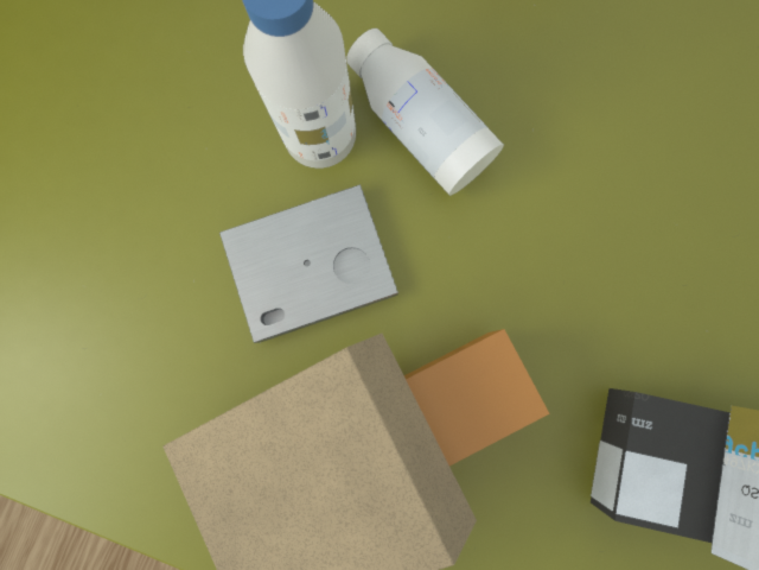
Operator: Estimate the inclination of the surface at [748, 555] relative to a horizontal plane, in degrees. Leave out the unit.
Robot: 65
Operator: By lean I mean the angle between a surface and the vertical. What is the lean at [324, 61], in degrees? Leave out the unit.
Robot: 22
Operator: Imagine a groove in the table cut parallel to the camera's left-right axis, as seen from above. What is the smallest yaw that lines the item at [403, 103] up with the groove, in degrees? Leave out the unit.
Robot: 49
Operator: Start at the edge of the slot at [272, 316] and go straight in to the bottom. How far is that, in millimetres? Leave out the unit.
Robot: 11
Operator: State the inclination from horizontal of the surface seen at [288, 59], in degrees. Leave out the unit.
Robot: 68
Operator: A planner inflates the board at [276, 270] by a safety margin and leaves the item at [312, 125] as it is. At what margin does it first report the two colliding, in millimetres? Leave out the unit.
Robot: 24
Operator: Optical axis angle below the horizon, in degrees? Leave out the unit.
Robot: 83
